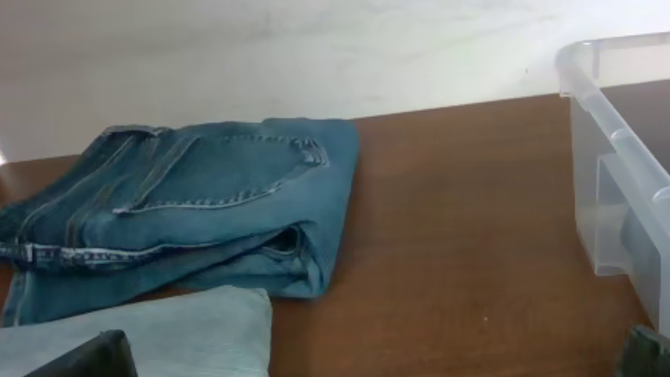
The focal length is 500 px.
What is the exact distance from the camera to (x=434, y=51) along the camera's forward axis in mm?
580

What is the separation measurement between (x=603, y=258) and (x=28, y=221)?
0.429m

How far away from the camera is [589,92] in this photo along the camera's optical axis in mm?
264

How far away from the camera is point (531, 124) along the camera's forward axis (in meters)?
0.529

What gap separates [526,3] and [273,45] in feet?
0.970

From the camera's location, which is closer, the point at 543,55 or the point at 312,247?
the point at 312,247

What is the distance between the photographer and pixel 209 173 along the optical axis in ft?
1.459

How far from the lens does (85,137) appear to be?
2.220 ft

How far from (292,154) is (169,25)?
0.255 meters

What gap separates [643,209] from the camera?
19.4 cm

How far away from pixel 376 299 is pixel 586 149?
17.0 centimetres

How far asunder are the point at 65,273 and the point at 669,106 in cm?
46.2

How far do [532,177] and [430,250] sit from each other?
0.448 feet

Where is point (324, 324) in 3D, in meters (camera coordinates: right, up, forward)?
(-0.006, -0.091, 0.339)

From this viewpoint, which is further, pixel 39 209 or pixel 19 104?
pixel 19 104

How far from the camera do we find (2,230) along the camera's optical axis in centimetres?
41.1

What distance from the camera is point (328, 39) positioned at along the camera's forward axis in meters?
0.584

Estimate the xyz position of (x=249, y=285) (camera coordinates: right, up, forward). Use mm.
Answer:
(-61, -71, 370)

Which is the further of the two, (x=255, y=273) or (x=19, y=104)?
(x=19, y=104)

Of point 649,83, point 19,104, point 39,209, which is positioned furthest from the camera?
point 19,104

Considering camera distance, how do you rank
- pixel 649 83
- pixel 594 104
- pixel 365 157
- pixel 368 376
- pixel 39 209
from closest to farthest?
pixel 594 104, pixel 368 376, pixel 649 83, pixel 39 209, pixel 365 157

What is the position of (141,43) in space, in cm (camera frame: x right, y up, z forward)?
(-22.7, 17.2, 60.6)

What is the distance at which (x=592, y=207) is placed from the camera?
30.3cm
